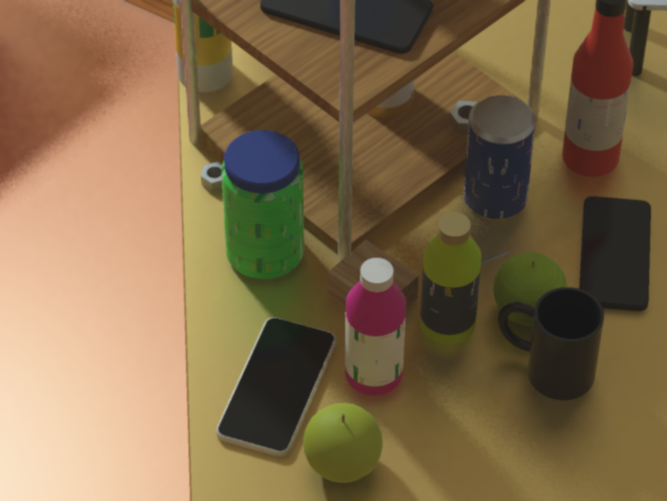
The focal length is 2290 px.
Let me know the depth of the spot at pixel (171, 131). Reply in plain English.
3.26 meters from the camera.
Work out how far the jar seen at (263, 204) is from the camera's viewpoint. Reply in plain English.
That's 2.19 meters.
How far away from the viewer does the mug seen at (559, 341) sit? Reply in plain English.
The mug seen at (559, 341) sits about 2.12 meters away.
